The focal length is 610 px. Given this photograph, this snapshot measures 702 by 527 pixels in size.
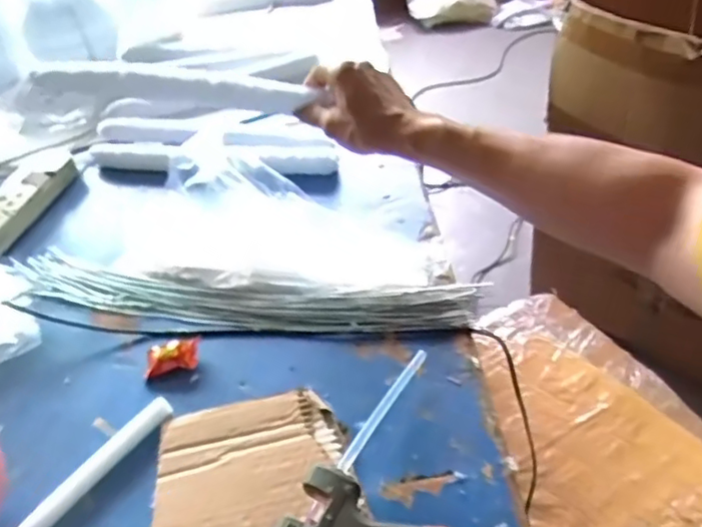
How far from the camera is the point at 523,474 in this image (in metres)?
0.634

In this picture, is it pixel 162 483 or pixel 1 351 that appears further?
pixel 1 351

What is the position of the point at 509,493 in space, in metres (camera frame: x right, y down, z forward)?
(0.107, 0.155, 0.407)

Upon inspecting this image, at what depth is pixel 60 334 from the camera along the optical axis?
574 mm

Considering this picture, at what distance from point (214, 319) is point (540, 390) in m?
0.384

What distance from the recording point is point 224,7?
1.191 m

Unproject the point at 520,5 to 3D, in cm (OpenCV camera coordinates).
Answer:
(66.0, -100.5, 234.5)

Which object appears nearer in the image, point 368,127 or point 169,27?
point 368,127

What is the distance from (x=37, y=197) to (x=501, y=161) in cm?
57.2

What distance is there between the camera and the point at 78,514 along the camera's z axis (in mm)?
443

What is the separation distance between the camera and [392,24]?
2.621 metres

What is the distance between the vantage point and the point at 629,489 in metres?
0.599

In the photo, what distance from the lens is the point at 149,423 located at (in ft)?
1.594

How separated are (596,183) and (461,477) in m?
0.219

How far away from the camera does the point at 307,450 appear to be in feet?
1.474

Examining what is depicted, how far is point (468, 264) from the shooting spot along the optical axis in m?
1.516

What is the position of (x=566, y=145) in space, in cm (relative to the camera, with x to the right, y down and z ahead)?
(14.5, -7.9, 40.5)

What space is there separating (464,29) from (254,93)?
2.205 meters

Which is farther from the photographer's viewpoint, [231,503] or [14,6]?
[14,6]

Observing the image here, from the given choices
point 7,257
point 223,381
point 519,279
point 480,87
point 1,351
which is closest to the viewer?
point 223,381

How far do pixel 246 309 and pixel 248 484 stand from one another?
0.178m

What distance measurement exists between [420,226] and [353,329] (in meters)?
0.150

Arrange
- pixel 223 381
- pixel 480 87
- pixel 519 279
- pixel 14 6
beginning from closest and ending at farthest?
1. pixel 223 381
2. pixel 14 6
3. pixel 519 279
4. pixel 480 87
